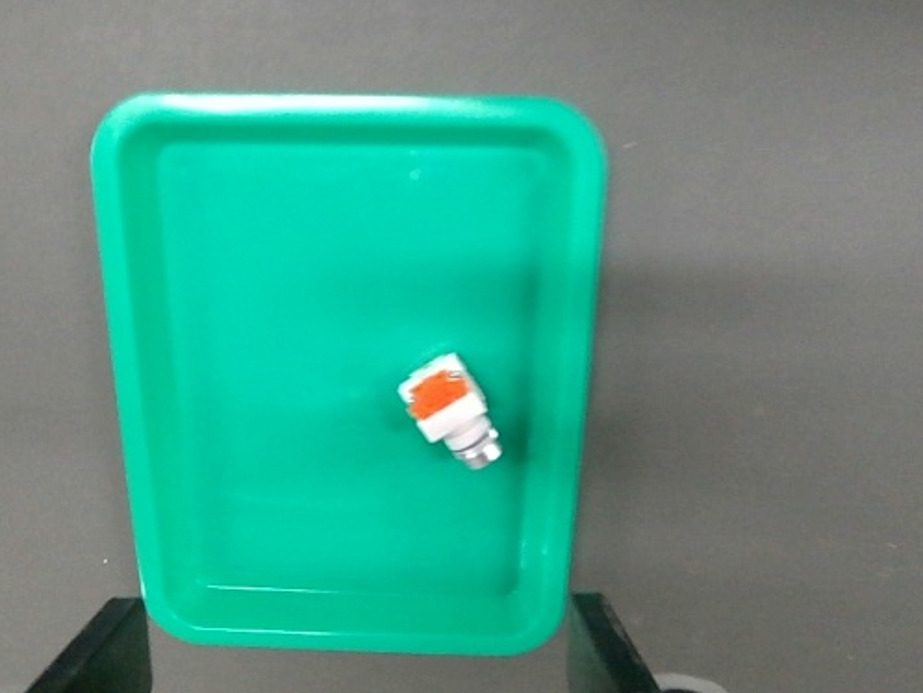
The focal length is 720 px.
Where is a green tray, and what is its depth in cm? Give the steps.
Position in the image: (141, 382)
Endpoints: (345, 648), (349, 96)
Size in the image = sqrt((349 - 345)^2 + (648 - 96)^2) = 552 px
True size ≈ 33.0 cm
Depth = focal length * true size / size in the image = 720 * 33.0 / 552 = 43.0 cm
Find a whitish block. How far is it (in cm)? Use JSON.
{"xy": [445, 408], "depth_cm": 39.9}
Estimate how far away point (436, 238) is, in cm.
39.9
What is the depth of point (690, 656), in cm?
48.1
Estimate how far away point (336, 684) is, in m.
0.498
